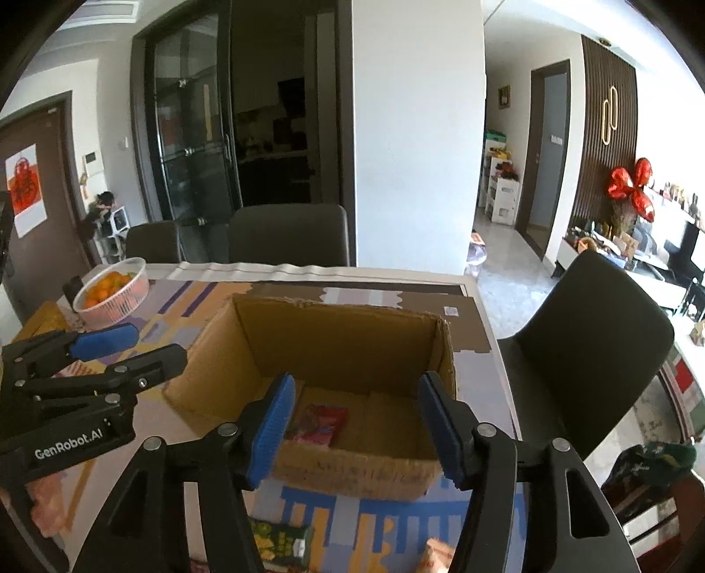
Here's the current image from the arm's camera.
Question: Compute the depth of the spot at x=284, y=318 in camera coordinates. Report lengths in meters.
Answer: 0.286

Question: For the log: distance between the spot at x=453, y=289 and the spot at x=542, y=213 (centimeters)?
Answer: 311.0

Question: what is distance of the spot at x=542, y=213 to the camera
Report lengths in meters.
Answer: 2.619

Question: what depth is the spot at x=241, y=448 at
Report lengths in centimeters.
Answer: 6.8

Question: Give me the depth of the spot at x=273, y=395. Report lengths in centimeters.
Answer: 9.4

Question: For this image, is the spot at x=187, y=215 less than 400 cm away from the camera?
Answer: yes

